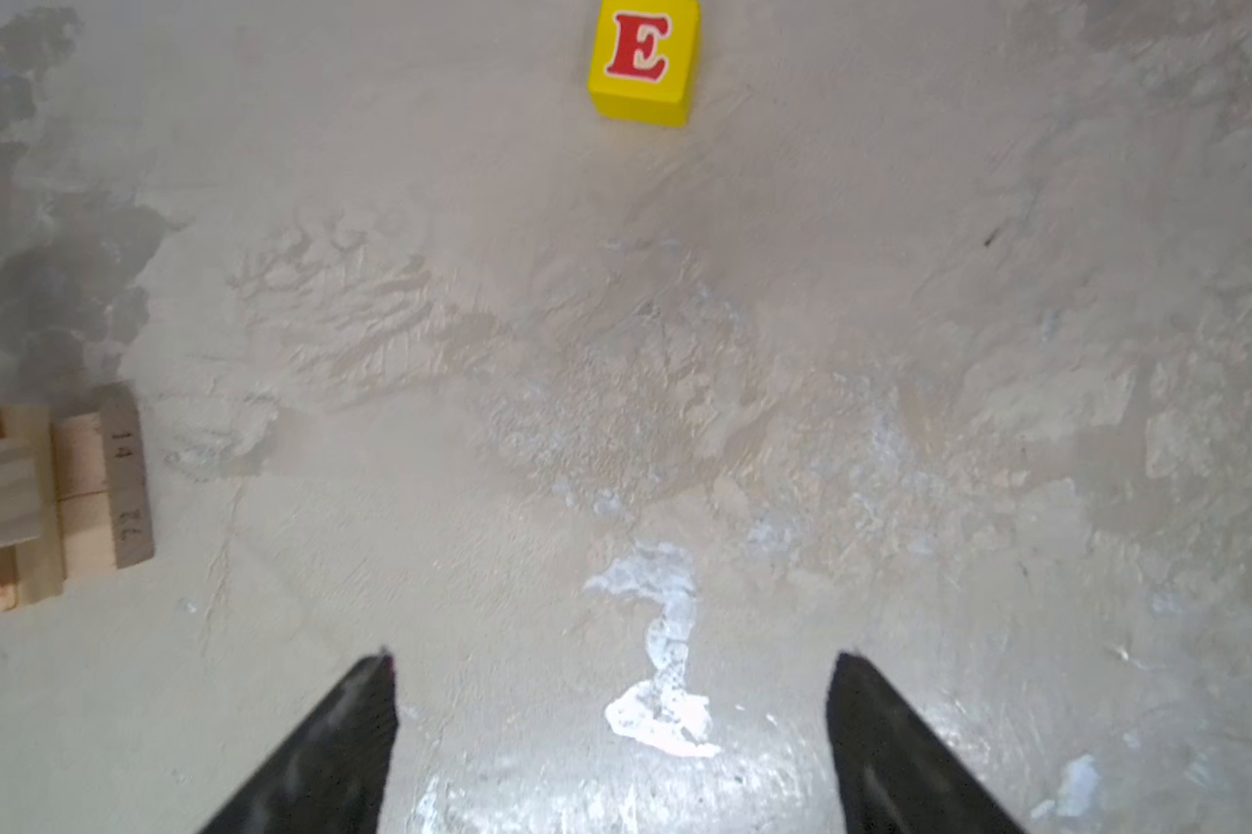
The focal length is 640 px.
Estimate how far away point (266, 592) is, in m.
0.213
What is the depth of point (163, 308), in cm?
22.5
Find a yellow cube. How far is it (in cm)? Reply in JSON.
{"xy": [645, 51], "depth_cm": 18.1}
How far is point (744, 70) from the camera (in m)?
0.196
